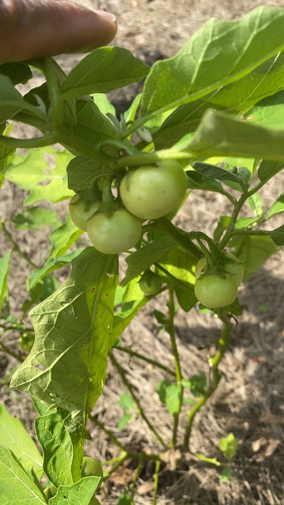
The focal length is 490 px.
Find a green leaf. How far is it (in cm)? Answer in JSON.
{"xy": [72, 337], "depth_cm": 24.4}
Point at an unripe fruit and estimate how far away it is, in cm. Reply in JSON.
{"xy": [154, 189], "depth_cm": 17.9}
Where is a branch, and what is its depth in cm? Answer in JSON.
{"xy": [134, 397], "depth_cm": 41.8}
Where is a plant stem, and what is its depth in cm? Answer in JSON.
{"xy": [177, 362], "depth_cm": 40.9}
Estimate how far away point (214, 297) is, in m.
0.23
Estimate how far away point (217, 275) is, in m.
0.23
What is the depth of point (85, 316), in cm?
24.6
